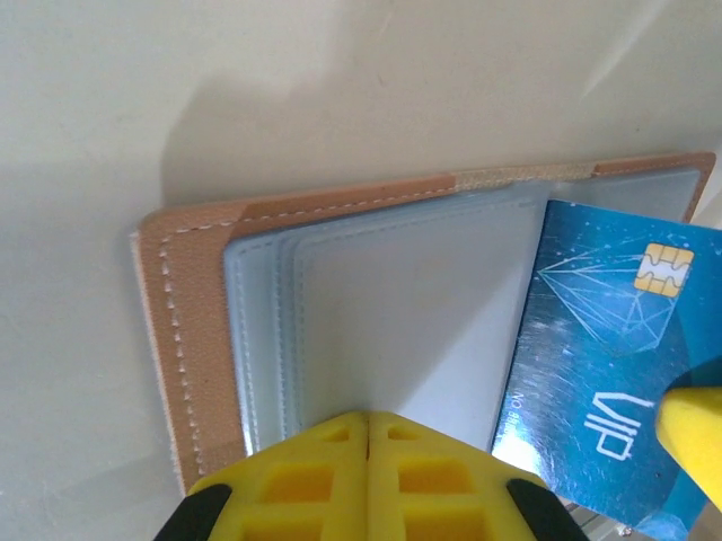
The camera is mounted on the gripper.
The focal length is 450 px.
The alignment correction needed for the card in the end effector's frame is 5 cm right and 1 cm up.
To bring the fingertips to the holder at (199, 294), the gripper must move 3 cm left, 4 cm up and 1 cm back.
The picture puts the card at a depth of 10 cm.
